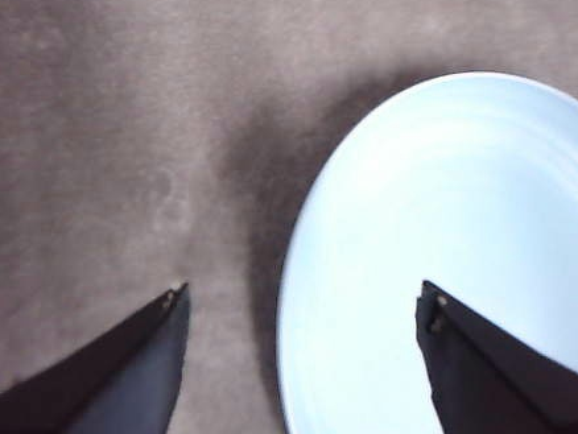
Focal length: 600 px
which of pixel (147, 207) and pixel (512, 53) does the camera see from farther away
Pixel (512, 53)

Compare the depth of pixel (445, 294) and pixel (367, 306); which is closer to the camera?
Pixel (445, 294)

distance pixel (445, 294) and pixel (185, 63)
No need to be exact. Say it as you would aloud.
One hundred forty-seven millimetres

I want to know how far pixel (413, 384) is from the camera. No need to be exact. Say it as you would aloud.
Two hundred thirty-seven millimetres

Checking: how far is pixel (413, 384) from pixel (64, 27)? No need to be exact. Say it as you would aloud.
One hundred eighty-seven millimetres

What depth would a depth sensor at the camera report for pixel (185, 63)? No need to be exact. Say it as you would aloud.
Two hundred twenty-eight millimetres

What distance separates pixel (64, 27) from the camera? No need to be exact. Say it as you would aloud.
Two hundred fourteen millimetres

